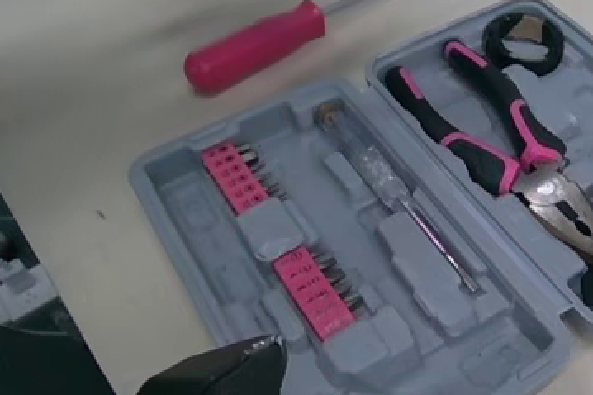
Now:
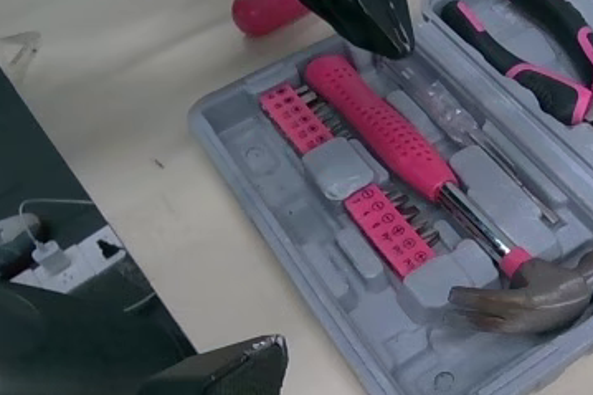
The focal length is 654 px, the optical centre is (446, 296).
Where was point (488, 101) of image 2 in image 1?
[419, 169]
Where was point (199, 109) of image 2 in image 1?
[140, 164]
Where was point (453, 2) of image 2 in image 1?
[396, 68]
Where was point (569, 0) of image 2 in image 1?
[506, 72]
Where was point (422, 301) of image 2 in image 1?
[338, 365]
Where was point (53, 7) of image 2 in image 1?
[11, 50]
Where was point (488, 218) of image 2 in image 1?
[409, 285]
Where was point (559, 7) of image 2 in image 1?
[495, 79]
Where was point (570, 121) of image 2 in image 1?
[497, 191]
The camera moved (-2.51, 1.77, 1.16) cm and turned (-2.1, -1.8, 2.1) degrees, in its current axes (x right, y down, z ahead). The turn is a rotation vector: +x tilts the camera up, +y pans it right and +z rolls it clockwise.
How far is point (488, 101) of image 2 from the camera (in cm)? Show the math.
In image 1: (419, 169)
Lens distortion: small
Corrected for the turn = (419, 169) rotated by (2.1, 1.8, -2.1) degrees = (434, 145)
Disparity in x = 434 - 488 = -54 px
Pixels from centre = 434 - 446 = -12 px
Depth = (focal length * move right - pixels from centre * move ahead) / disparity = (654 * (-2.51) - (-12) * 1.16) / (-54) = (-1641.54 - (-13.92)) / (-54) = -1627.62 / (-54) = 30.1 cm
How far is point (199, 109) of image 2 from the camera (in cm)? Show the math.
In image 1: (140, 164)
Lens distortion: small
Corrected for the turn = (140, 164) rotated by (2.1, 1.8, -2.1) degrees = (157, 152)
Disparity in y = 152 - 109 = 43 px
Pixels from centre = 152 - 296 = -144 px
Depth = (focal length * move down - pixels from centre * move ahead) / disparity = (654 * 1.77 - (-144) * 1.16) / 43 = (1157.58 - (-167.04)) / 43 = 1324.62 / 43 = 30.8 cm
